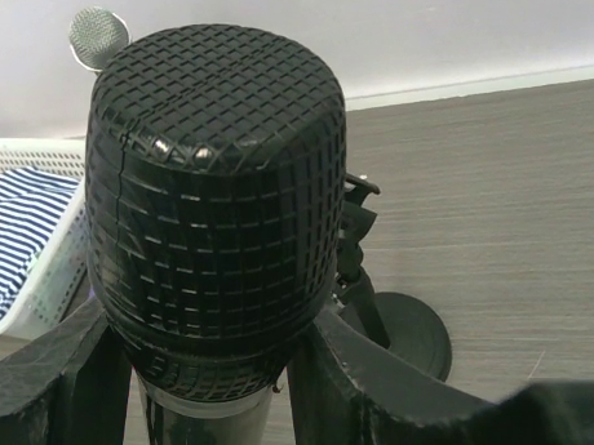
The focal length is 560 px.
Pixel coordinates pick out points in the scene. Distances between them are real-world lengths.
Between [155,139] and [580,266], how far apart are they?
52.3 centimetres

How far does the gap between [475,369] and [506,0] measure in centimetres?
37.7

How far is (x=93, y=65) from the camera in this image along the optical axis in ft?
1.43

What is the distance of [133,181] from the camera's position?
0.229ft

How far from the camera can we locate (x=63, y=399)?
0.256ft

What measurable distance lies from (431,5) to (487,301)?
31.9 centimetres

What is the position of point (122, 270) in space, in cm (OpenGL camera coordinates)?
(-2.6, -0.7, -8.1)

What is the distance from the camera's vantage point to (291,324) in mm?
93

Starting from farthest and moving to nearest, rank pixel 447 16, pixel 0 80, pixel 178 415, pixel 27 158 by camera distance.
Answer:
1. pixel 0 80
2. pixel 27 158
3. pixel 447 16
4. pixel 178 415

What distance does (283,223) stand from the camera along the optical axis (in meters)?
0.07

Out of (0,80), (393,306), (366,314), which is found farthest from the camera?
(0,80)

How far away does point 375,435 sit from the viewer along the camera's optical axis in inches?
2.55

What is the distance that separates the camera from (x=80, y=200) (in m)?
0.60

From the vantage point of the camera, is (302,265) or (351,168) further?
(351,168)

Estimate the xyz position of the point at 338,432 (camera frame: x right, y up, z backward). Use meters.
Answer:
(0.006, -0.031, -0.084)

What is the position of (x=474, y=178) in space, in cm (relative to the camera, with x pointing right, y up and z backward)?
(17.8, 4.5, -59.9)

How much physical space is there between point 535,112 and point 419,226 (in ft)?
0.58

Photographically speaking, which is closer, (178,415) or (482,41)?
(178,415)

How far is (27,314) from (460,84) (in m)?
0.55

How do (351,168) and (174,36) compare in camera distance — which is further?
(351,168)

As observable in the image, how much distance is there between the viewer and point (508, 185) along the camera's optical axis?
58.4cm

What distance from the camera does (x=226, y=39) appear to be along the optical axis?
82mm
